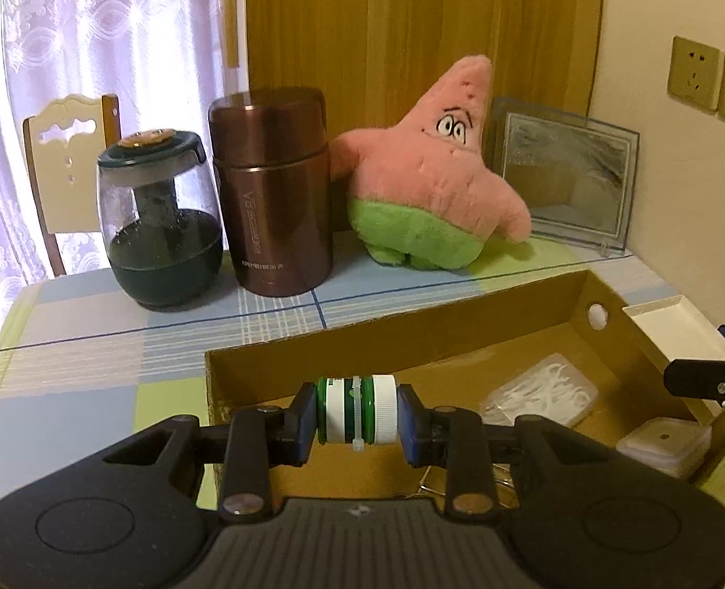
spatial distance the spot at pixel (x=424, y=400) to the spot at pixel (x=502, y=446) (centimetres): 20.1
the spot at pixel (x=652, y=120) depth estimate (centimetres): 38.9
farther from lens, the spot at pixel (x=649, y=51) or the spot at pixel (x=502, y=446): spot at pixel (x=649, y=51)
